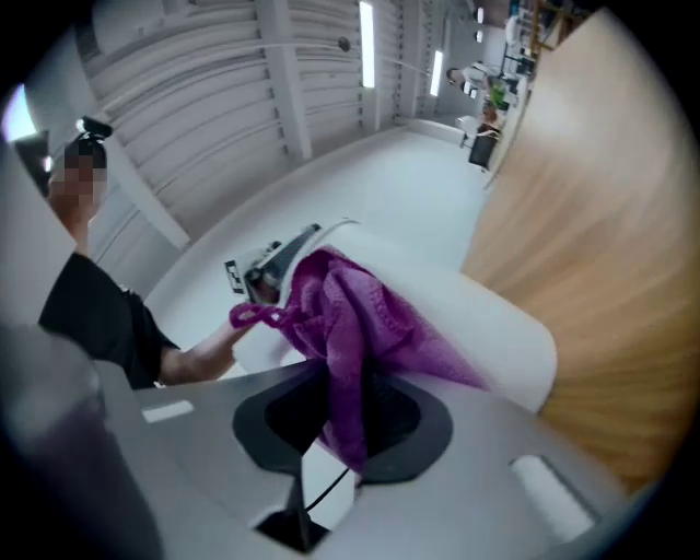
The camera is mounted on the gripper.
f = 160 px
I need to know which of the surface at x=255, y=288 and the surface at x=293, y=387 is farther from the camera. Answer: the surface at x=255, y=288
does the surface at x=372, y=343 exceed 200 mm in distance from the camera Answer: no
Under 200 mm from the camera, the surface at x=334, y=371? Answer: yes
